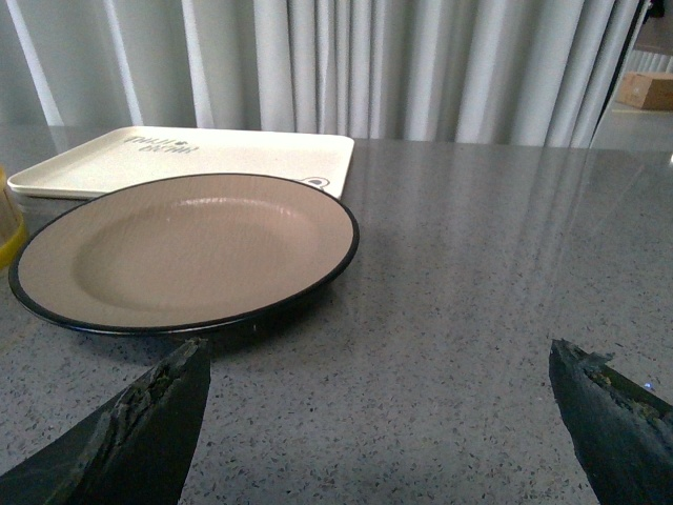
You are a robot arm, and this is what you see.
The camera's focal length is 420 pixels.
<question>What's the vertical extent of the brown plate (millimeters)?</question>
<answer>~50 mm.</answer>
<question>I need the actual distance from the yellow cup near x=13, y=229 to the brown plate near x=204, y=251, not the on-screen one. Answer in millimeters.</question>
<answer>~173 mm.</answer>
